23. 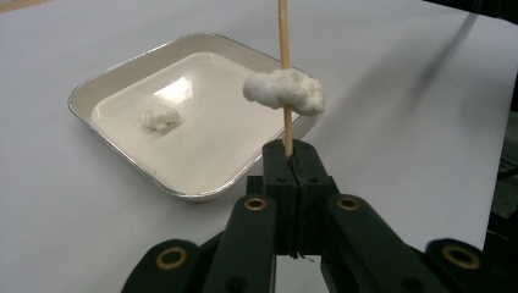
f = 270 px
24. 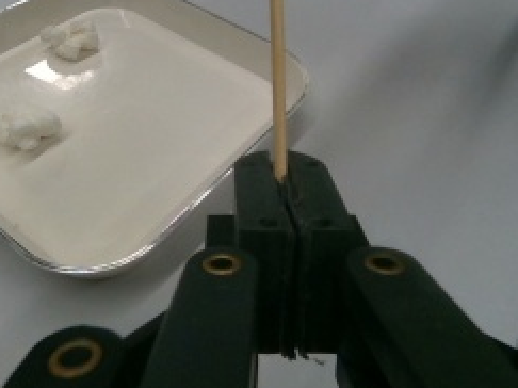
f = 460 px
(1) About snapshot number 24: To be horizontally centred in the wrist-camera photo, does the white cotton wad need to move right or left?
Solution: Right
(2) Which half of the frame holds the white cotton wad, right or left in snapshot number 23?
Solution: Left
